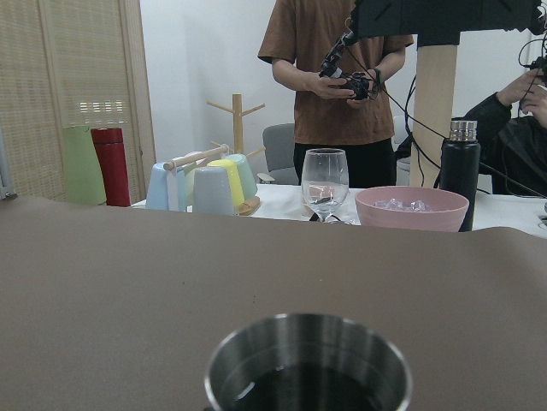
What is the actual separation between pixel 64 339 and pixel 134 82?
5.757 feet

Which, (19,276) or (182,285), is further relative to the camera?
(19,276)

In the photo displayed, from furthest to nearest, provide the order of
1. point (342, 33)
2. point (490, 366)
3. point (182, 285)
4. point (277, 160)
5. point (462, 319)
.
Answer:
point (277, 160)
point (342, 33)
point (182, 285)
point (462, 319)
point (490, 366)

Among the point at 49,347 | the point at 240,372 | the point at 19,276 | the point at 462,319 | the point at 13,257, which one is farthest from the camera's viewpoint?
the point at 13,257

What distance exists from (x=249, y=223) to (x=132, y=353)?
0.309 meters

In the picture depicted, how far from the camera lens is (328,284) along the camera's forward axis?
15.16 inches

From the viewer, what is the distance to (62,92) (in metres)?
1.499

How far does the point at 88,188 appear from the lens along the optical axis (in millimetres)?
757

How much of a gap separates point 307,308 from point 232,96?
79.8 centimetres

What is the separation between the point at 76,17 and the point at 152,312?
5.211 ft

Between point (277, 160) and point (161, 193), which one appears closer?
point (161, 193)

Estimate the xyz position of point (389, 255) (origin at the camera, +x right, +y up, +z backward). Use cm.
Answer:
(13.1, -5.4, -45.2)

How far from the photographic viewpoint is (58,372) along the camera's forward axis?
269 mm

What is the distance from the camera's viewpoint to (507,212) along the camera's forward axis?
0.957m

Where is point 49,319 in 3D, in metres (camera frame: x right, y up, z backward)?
(-0.190, -0.094, -0.334)

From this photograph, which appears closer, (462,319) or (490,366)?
(490,366)

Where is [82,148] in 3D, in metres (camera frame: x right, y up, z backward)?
(-0.356, 0.110, -0.737)

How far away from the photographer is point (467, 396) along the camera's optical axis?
0.239 meters

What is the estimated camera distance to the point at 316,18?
1.424m

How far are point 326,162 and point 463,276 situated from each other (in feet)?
0.898

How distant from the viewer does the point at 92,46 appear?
1613 mm

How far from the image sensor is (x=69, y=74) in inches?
60.01

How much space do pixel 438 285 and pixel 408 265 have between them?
48 mm
